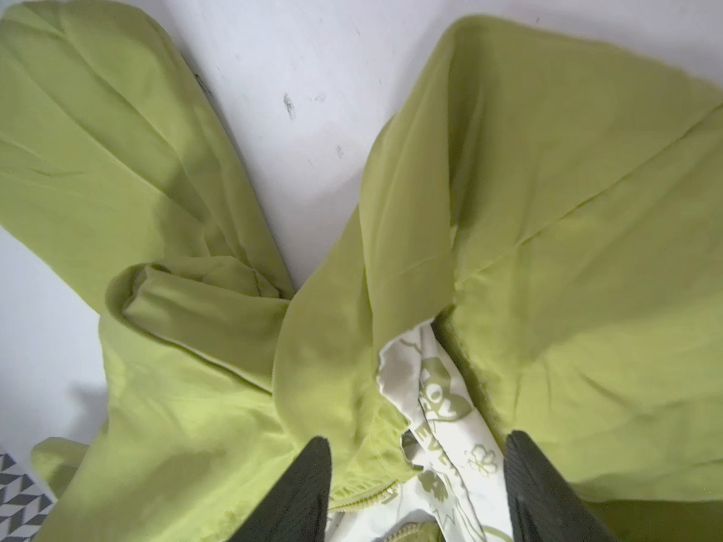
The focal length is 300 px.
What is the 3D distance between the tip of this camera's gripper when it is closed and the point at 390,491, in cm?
10.4

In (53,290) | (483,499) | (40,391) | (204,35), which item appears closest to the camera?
(483,499)

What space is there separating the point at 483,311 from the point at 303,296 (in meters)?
0.079

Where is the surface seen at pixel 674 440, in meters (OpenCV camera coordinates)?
(0.116, 0.059, 0.098)

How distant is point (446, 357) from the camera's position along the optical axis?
0.133 m

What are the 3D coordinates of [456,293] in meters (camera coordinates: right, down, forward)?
(0.044, 0.010, 0.133)

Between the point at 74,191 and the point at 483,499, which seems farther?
the point at 74,191

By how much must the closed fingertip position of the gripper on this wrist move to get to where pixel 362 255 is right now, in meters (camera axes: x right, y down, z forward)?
(-0.009, -0.058, 0.038)

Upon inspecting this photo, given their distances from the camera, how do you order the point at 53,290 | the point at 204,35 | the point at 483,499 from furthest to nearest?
1. the point at 53,290
2. the point at 204,35
3. the point at 483,499

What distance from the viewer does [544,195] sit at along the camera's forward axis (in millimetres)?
105

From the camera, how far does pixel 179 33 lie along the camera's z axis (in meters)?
0.171

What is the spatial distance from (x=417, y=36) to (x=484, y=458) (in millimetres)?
165

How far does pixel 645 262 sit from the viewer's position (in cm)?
9.3

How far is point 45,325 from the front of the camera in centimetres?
34.8

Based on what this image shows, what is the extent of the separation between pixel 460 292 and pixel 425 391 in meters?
0.044

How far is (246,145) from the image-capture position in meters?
0.169

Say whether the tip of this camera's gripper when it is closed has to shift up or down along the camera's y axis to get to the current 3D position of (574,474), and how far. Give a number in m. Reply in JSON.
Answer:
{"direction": "down", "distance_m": 0.030}

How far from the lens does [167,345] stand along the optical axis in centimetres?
13.6

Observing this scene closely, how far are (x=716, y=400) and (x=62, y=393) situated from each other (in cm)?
54.8

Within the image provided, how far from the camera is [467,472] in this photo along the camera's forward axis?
13.1cm

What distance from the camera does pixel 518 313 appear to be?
123 mm

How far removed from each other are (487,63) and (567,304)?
90 millimetres

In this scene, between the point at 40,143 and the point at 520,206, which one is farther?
the point at 40,143

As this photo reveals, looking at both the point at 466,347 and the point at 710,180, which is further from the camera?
the point at 466,347

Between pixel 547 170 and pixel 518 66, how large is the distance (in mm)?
36

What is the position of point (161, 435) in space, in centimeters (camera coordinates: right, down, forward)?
(-11.3, 8.9, 18.7)

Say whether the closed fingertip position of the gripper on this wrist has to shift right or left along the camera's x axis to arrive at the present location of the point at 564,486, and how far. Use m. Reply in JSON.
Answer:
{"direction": "right", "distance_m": 0.033}
